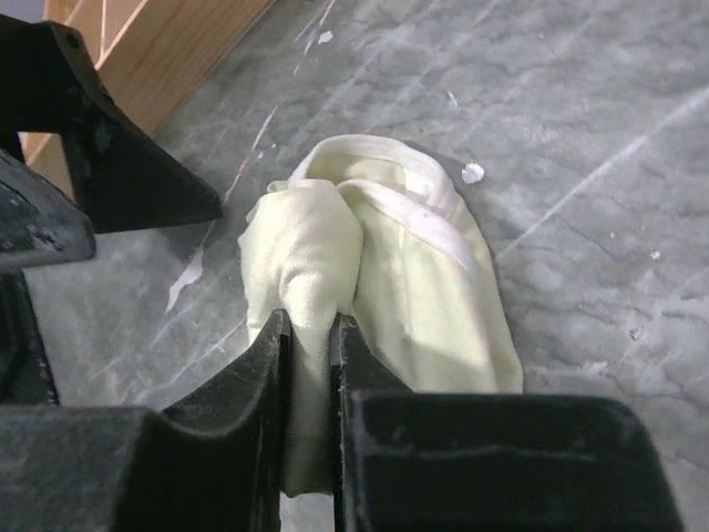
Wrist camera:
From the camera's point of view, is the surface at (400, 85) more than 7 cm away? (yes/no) yes
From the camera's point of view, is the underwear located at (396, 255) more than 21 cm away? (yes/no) no
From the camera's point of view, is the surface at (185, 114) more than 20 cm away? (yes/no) yes
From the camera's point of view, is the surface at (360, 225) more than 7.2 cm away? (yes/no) yes
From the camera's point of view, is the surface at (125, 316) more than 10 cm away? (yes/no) yes
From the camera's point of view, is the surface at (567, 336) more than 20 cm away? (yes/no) no
